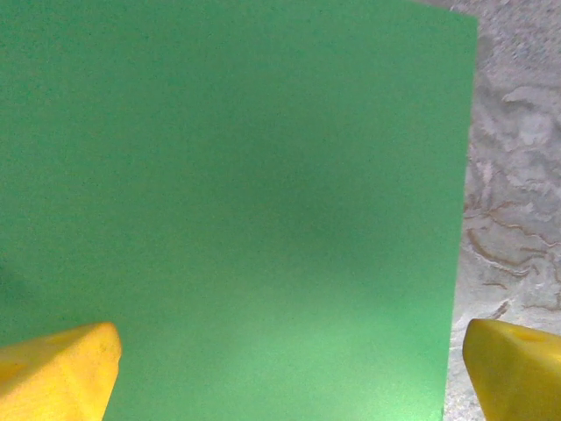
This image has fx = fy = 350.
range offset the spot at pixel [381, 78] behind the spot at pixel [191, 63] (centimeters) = 2.3
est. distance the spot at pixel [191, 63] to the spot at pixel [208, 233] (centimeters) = 5.0
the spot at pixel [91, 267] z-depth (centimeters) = 9.6
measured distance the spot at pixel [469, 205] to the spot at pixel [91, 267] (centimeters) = 14.7
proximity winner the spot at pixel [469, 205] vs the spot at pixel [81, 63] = spot at pixel [81, 63]
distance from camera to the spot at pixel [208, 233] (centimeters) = 10.6
